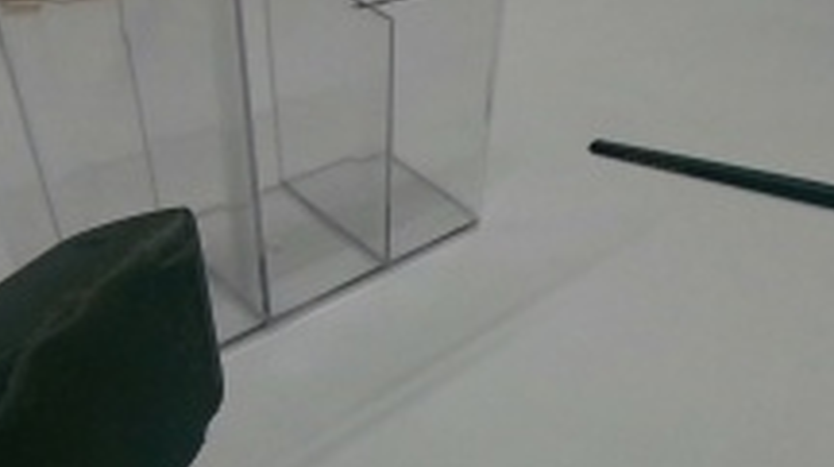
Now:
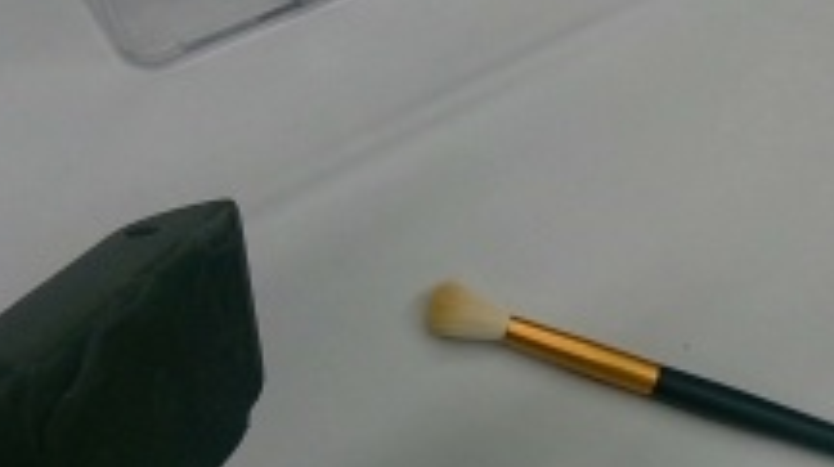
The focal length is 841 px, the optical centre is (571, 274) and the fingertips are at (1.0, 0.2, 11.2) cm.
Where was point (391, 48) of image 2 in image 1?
[356, 350]
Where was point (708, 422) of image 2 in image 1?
out of view
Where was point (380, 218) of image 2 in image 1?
out of view
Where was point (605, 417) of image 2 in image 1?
out of view
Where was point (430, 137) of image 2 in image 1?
[404, 413]
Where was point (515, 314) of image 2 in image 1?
out of view
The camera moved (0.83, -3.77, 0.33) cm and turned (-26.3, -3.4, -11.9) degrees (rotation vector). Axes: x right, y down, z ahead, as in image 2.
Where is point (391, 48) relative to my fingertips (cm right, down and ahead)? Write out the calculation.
Match in image 1: (356, 350)
Lens distortion: small
Without the rotation = (356, 350) rotated by (26.3, 3.4, 11.9) degrees = (425, -92)
Shift in y = -92 − 48 = -140 px
Pixels from centre = -92 − 274 = -366 px
Depth = (focal length × move down − pixels from centre × move ahead) / shift = (841 × (-3.77) − (-366) × 0.33) / (-140) = (-3170.57 − (-120.78)) / (-140) = -3049.79 / (-140) = 21.8 cm
Right of the camera = (x − centre x) × depth / focal length = (391 − 571) × 21.8 / 841 = -4.7 cm
Down from the camera = (y − centre y) × depth / focal length = (48 − 274) × 21.8 / 841 = -5.9 cm
From the fingertips = (right, down, depth) − fingertips = (-4.7, -5.9, 21.8) − (1.0, 0.2, 11.2) = (-5.7, -6.1, 10.6) cm
Between the fingers? no
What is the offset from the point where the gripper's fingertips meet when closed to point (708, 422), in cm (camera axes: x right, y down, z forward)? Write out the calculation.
Match in image 1: out of view, so can't triangulate
Estimated depth ≈ 19.4 cm
Right of the camera = (x − centre x) × depth / focal length = (708 − 571) × 19.4 / 841 = 3.2 cm
Down from the camera = (y − centre y) × depth / focal length = (422 − 274) × 19.4 / 841 = 3.4 cm
From the fingertips = (right, down, depth) − fingertips = (3.2, 3.4, 19.4) − (1.0, 0.2, 11.2) = (2.2, 3.2, 8.2) cm
Between the fingers? no
